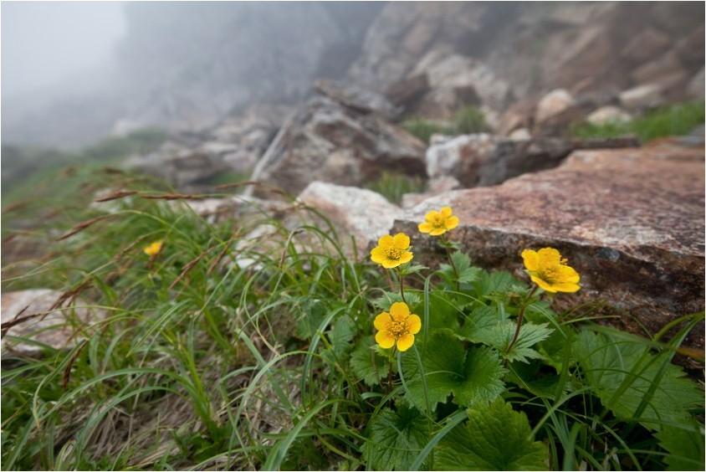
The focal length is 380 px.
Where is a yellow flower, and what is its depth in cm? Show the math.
Position in the image: (550, 270)
Endpoints: (522, 251), (578, 289)
Size in pixels = sqrt((578 - 522)**2 + (289 - 251)**2) = 68 px
Actual size ~ 2.6 cm
Depth = focal length * actual size / size in pixels = 380 * 2.6 / 68 = 14.5 cm
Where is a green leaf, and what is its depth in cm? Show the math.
Position in the image: (452, 373)
Endpoints: (402, 372), (503, 373)
Size in pixels = sqrt((503 - 402)**2 + (373 - 372)**2) = 101 px
Actual size ~ 4.5 cm
Depth = focal length * actual size / size in pixels = 380 * 4.5 / 101 = 16.9 cm
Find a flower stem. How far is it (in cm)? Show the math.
Position in the image: (520, 318)
Endpoints: (508, 351), (534, 285)
Size in pixels = sqrt((534 - 508)**2 + (351 - 285)**2) = 71 px
Actual size ~ 2.7 cm
Depth = focal length * actual size / size in pixels = 380 * 2.7 / 71 = 14.5 cm
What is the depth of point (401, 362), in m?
0.177
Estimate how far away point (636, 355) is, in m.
0.182
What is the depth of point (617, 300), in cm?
20.4
